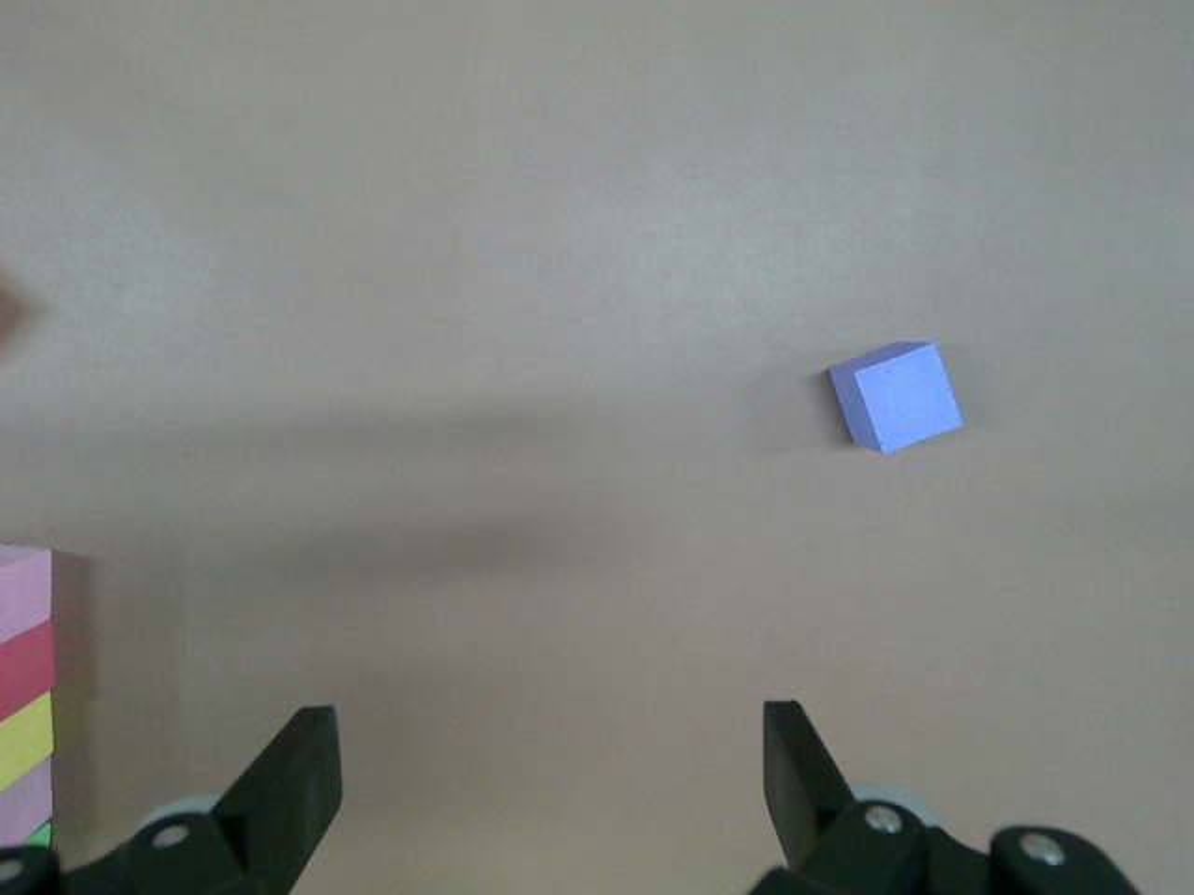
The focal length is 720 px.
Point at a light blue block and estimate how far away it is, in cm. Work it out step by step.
Position in the image: (898, 401)
Endpoints: (843, 414), (947, 378)
Size in pixels = sqrt((947 - 843)^2 + (414 - 378)^2) = 110 px
True size: about 7.4 cm
Distance from the camera = focal length * true size / size in pixels = 720 * 7.4 / 110 = 48.4 cm
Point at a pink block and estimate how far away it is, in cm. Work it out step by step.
Position in the image: (27, 577)
Endpoints: (26, 549), (26, 631)
Size in pixels = 631 - 549 = 82 px
True size: about 6.3 cm
Distance from the camera = focal length * true size / size in pixels = 720 * 6.3 / 82 = 55.3 cm
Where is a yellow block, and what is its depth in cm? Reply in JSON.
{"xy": [34, 744], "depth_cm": 57.9}
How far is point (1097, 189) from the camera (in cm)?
52.2
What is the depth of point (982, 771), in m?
0.603
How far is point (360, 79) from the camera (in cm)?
51.3
